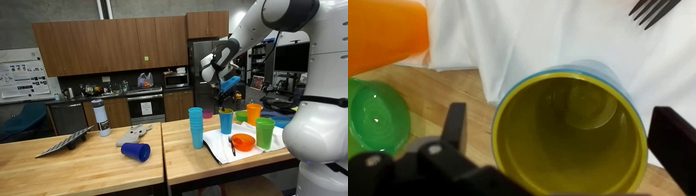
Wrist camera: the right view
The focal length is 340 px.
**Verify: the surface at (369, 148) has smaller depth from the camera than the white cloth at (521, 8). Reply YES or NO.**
NO

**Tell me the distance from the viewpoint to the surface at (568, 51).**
Maybe 330 millimeters.

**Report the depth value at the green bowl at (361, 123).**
That's 418 millimeters.

